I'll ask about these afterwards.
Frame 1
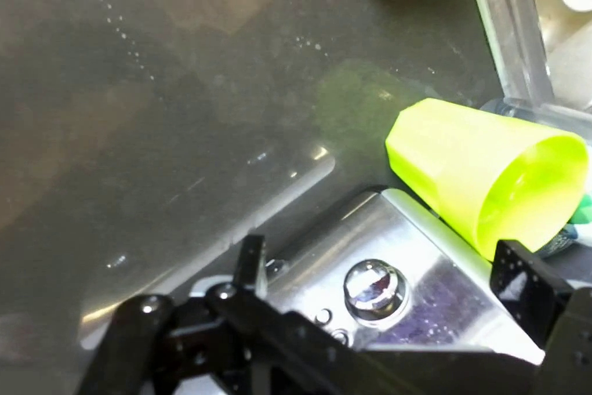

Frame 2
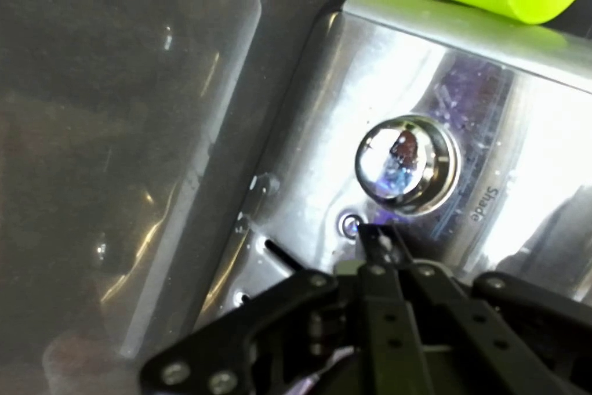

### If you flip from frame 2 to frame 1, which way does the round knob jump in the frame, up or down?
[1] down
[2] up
1

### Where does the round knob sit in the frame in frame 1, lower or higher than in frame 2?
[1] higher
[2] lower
2

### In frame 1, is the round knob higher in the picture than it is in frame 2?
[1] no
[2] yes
1

